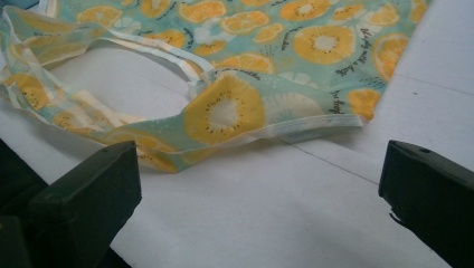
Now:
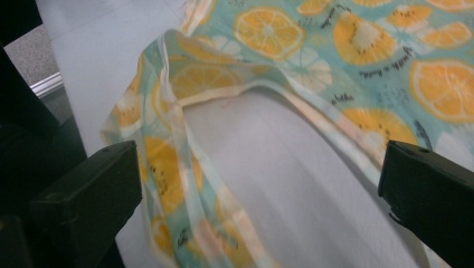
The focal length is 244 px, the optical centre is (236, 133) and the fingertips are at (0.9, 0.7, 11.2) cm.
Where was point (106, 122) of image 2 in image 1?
out of view
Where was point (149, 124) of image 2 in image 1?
[12, 65]
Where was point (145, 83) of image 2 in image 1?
[4, 43]
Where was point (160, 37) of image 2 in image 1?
[5, 14]
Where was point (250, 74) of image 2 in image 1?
[90, 37]
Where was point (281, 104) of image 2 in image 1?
[113, 47]
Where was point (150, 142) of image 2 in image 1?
[17, 77]
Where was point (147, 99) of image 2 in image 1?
[7, 52]
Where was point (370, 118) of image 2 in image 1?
[161, 35]
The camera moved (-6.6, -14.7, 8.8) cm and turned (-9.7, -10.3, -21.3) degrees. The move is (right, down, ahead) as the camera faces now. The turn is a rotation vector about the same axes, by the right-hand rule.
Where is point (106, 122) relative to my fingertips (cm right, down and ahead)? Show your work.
In image 1: out of view, so can't triangulate
Depth ≈ 16.8 cm
Right of the camera = (x − centre x) × depth ÷ focal length = (106 − 236) × 16.8 ÷ 244 = -9.0 cm
Down from the camera = (y − centre y) × depth ÷ focal length = (122 − 133) × 16.8 ÷ 244 = -0.8 cm
From the fingertips = (right, down, depth) − fingertips = (-9.0, -0.8, 16.8) − (0.9, 0.7, 11.2) = (-9.9, -1.5, 5.6) cm
Between the fingers? no
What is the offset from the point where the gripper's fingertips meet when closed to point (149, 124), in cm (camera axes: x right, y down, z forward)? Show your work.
In image 1: (12, 65)
Lens distortion: small
Without the rotation = (12, 65) rotated by (9.7, 10.3, 21.3) degrees = (110, -37)
Disparity in y = -37 − 124 = -161 px
Pixels from centre = -37 − 133 = -170 px
Depth = (focal length × move down − pixels from centre × move ahead) ÷ disparity = (244 × (-14.7) − (-170) × 8.8) ÷ (-161) = (-3586.8 − (-1496)) ÷ (-161) = -2090.8 ÷ (-161) = 13.0 cm
Right of the camera = (x − centre x) × depth ÷ focal length = (149 − 236) × 13.0 ÷ 244 = -4.6 cm
Down from the camera = (y − centre y) × depth ÷ focal length = (124 − 133) × 13.0 ÷ 244 = -0.5 cm
From the fingertips = (right, down, depth) − fingertips = (-4.6, -0.5, 13.0) − (0.9, 0.7, 11.2) = (-5.5, -1.2, 1.8) cm
Between the fingers? no
